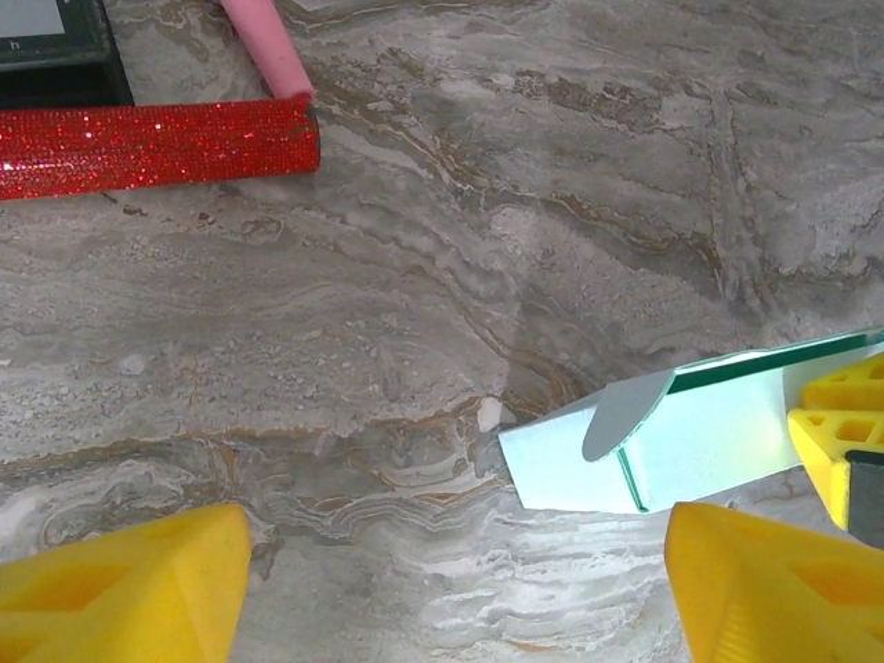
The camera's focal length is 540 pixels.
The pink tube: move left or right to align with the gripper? Right
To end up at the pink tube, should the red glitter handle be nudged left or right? Right
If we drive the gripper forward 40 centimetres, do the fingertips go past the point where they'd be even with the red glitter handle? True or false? True
